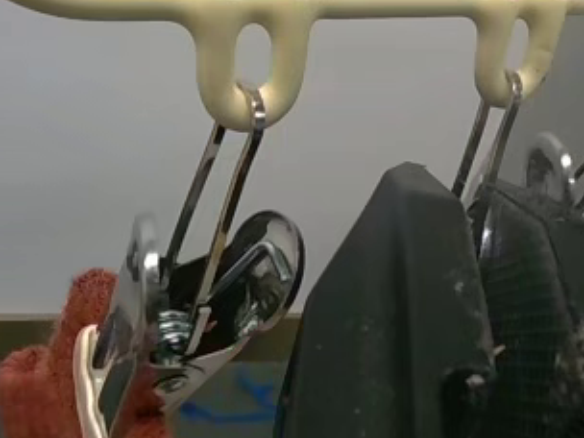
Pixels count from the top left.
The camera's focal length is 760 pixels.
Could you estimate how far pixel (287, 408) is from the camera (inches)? Pixel (287, 408) sits about 2.8 inches away.
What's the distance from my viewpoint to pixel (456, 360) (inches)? About 2.5 inches.
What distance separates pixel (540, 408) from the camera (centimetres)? It's roughly 6.8 centimetres from the lens.
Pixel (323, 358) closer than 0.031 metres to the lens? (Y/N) N
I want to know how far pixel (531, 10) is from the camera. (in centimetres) That's 10.8 centimetres.
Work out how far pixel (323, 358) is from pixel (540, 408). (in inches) Roughly 0.8 inches in a straight line.
